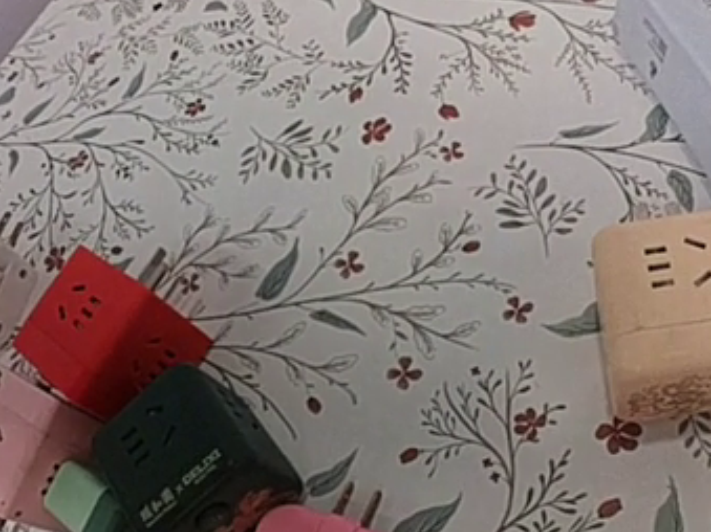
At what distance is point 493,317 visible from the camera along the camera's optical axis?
0.977 feet

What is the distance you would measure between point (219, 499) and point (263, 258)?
5.52 inches

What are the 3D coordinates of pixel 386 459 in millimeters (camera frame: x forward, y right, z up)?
(284, 13, -79)

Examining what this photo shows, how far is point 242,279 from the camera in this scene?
353 mm

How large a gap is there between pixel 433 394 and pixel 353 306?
0.06 meters

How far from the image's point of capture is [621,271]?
228 millimetres

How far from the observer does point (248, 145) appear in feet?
1.30

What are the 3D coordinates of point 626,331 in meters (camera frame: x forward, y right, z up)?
(0.218, 0.087, -0.020)

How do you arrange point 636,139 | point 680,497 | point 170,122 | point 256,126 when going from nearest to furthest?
1. point 680,497
2. point 636,139
3. point 256,126
4. point 170,122

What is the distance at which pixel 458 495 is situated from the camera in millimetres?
266

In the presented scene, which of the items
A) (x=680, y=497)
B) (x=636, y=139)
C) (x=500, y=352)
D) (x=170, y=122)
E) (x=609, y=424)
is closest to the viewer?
(x=680, y=497)

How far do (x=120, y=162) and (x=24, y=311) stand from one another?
110 mm

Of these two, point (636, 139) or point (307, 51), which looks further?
point (307, 51)

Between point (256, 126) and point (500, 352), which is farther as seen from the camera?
point (256, 126)

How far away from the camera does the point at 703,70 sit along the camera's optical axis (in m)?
0.27

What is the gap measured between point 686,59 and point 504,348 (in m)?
0.15

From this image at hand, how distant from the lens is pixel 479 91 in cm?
36.1

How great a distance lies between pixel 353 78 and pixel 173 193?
0.398 ft

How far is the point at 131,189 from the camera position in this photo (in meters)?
0.41

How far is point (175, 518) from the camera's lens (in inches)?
9.44

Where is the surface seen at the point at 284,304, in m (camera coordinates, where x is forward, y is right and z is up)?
(0.337, -0.034, -0.018)

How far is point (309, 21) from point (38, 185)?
8.27 inches

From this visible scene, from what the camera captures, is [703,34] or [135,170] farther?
[135,170]
